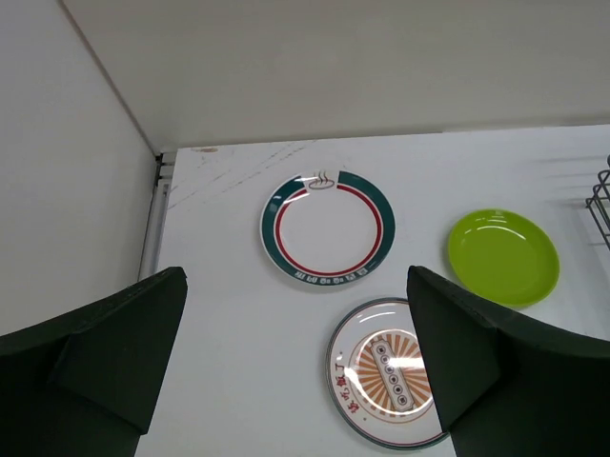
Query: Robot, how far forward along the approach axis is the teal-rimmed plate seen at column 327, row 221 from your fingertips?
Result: The teal-rimmed plate seen at column 327, row 221: 0.298 m.
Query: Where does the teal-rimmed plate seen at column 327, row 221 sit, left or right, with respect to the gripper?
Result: Right for the teal-rimmed plate seen at column 327, row 221.
